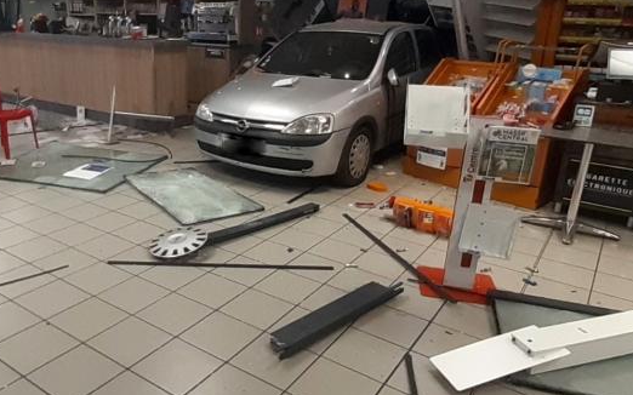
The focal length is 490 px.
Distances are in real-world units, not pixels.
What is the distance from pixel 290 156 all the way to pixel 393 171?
132 centimetres

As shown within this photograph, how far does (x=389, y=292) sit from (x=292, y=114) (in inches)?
72.2

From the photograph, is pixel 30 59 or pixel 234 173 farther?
pixel 30 59

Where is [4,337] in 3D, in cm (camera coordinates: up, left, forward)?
(-62, 139, 227)

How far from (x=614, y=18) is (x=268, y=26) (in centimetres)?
481

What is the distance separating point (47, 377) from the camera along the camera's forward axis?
80.2 inches

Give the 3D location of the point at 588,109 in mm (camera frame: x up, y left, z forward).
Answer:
(612, -1887, 3366)

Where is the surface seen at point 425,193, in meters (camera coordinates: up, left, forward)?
(0.04, -0.95, 4.29)

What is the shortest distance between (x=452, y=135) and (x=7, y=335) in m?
2.24

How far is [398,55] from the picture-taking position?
4.70m

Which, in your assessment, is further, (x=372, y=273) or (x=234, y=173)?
(x=234, y=173)

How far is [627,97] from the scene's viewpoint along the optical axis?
3535mm

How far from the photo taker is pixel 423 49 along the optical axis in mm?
5166

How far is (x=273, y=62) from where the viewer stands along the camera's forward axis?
4.90 metres

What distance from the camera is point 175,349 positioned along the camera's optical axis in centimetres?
223

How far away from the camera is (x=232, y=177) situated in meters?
4.54

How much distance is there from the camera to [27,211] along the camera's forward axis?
12.0 feet

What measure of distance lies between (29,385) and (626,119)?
3.92 m

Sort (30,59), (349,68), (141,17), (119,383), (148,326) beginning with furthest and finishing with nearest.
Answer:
1. (141,17)
2. (30,59)
3. (349,68)
4. (148,326)
5. (119,383)

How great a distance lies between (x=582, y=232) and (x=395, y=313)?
189 cm

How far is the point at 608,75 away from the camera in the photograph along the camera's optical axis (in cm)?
361

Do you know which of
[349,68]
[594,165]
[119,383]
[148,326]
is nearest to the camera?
[119,383]

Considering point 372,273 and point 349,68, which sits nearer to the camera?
point 372,273
